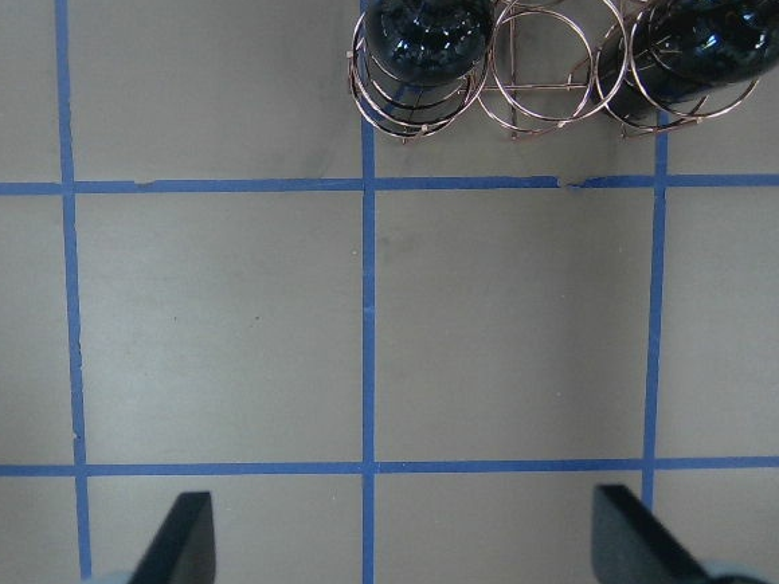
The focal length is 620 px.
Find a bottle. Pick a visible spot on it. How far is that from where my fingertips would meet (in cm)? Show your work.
Where the fingertips would meet: at (398, 498), depth ~ 16.0 cm
Bottle: at (427, 15), depth ~ 31.7 cm
Forward = object depth - fingertip depth = 31.7 - 16.0 = 15.7 cm
Right of the fingertips ~ 2.7 cm
Down from the fingertips ~ -18.9 cm
Straight-line distance = sqrt(forward**2 + right**2 + down**2) = sqrt(15.7**2 + 2.7**2 + (-18.9)**2) = 24.7 cm
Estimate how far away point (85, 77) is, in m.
0.502
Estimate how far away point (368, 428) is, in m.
0.532
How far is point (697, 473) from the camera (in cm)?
53.5
